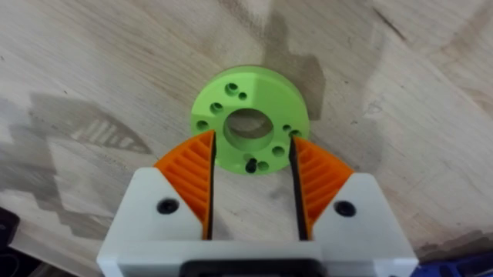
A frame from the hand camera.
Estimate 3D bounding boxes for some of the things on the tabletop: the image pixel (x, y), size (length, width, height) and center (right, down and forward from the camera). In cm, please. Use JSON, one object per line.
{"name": "green plastic ring", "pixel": [266, 91], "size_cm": [8.0, 7.5, 3.5], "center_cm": [0.2, -1.6, 20.5]}

